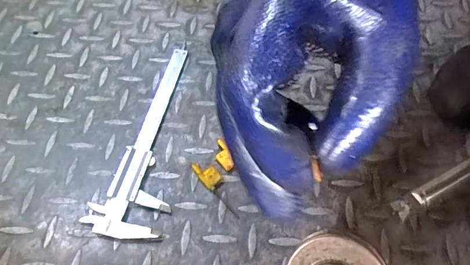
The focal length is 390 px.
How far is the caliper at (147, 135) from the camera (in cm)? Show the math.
Edge pixels: (174, 49), (155, 210)
Actual size ≈ 16.7 cm
Apparent size = √((174 − 155)² + (210 − 49)²) = 162 px
Depth = focal length × actual size / apparent size = 390 × 16.7 / 162 = 40.2 cm
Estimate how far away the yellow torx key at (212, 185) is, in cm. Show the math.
Edge pixels: (192, 163), (239, 218)
Actual size ≈ 6.9 cm
Apparent size = √((239 − 192)² + (218 − 163)²) = 72 px
Depth = focal length × actual size / apparent size = 390 × 6.9 / 72 = 37.4 cm
